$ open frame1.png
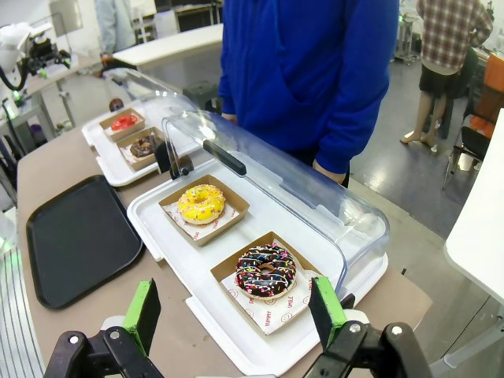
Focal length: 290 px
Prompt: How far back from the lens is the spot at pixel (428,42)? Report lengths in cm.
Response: The camera is separated from the spot at pixel (428,42) by 150.4 cm.

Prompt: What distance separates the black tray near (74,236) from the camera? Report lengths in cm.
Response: From the viewpoint of this photo, the black tray near (74,236) is 54.6 cm away.

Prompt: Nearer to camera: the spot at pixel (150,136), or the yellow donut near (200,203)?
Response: Between the spot at pixel (150,136) and the yellow donut near (200,203), the one closer to the camera is the yellow donut near (200,203).

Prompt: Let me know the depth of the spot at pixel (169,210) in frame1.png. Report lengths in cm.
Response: The distance between the camera and the spot at pixel (169,210) in frame1.png comes out to 57.6 cm.

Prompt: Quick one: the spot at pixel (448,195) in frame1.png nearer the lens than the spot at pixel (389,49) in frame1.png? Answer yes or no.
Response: No

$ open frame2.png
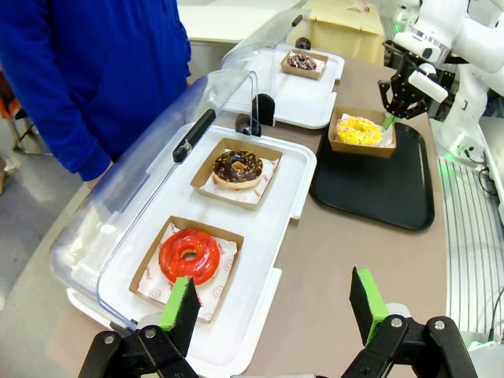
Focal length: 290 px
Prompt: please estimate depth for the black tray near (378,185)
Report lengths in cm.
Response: In this image, the depth of the black tray near (378,185) is roughly 54.8 cm.

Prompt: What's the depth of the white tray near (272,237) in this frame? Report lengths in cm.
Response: The depth at the white tray near (272,237) is 46.1 cm.

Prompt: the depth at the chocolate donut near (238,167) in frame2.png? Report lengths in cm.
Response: Measured from the camera, the chocolate donut near (238,167) in frame2.png is 53.3 cm away.

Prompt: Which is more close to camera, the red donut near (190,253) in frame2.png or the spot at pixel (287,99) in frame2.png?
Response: Comparing the red donut near (190,253) in frame2.png with the spot at pixel (287,99) in frame2.png, the nearer to the camera is the red donut near (190,253) in frame2.png.

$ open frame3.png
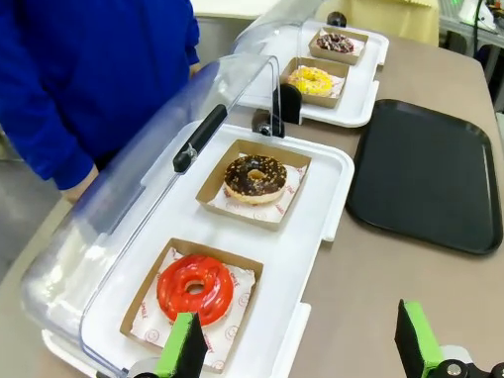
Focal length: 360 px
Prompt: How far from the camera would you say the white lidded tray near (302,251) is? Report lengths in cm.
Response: The camera sees the white lidded tray near (302,251) at a depth of 46.8 cm.

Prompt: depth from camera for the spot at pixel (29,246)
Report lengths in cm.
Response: In this image, the depth of the spot at pixel (29,246) is roughly 149.0 cm.

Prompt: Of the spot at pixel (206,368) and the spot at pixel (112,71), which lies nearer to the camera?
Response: For the spot at pixel (206,368) versus the spot at pixel (112,71), closer to the camera is the spot at pixel (206,368).

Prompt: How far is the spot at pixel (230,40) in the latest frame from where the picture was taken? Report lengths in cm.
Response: The depth at the spot at pixel (230,40) in the latest frame is 121.6 cm.

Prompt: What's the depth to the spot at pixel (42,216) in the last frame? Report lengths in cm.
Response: From the look of it, the spot at pixel (42,216) in the last frame is 162.0 cm from the camera.

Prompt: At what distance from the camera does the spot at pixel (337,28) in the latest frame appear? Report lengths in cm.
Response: The spot at pixel (337,28) in the latest frame appears at a camera distance of 91.3 cm.

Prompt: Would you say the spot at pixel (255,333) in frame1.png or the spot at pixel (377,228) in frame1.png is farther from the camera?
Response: Of the spot at pixel (255,333) in frame1.png and the spot at pixel (377,228) in frame1.png, the more distant from the viewpoint is the spot at pixel (255,333) in frame1.png.

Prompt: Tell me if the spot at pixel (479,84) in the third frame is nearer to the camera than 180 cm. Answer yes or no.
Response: Yes

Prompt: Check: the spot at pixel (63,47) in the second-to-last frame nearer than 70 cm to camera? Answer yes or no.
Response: Yes

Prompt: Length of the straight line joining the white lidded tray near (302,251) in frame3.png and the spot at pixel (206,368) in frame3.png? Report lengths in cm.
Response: The spot at pixel (206,368) in frame3.png lies at a distance from the white lidded tray near (302,251) in frame3.png of about 19.6 cm.

